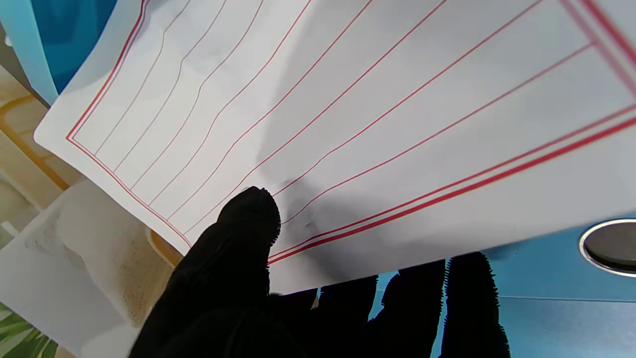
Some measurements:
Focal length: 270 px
Q1. What's the camera depth reading for the spot at x=128, y=246?
[A] 41.7 cm
[B] 20.3 cm
[C] 85.4 cm
A1. A

Q2. Please give distance of the spot at x=128, y=246 from the spot at x=142, y=318.
[A] 10.9 cm
[B] 22.6 cm
A2. A

Q3. Is the spot at x=86, y=315 less than 64 cm out from the lens?
[A] Yes
[B] No
A3. A

